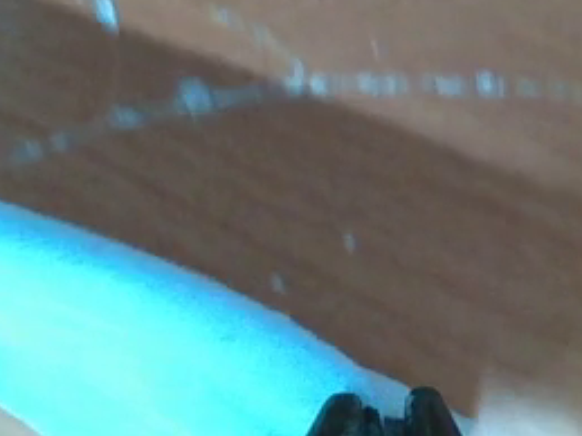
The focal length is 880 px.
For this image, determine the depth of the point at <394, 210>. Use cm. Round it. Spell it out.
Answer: Thirteen centimetres
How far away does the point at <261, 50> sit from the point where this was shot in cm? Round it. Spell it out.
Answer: Thirteen centimetres
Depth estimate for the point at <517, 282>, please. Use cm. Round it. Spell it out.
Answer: Thirteen centimetres
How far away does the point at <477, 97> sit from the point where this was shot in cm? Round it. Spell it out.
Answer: Twelve centimetres
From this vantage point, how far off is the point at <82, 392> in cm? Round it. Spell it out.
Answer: Fourteen centimetres
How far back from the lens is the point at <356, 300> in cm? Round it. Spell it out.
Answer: Thirteen centimetres
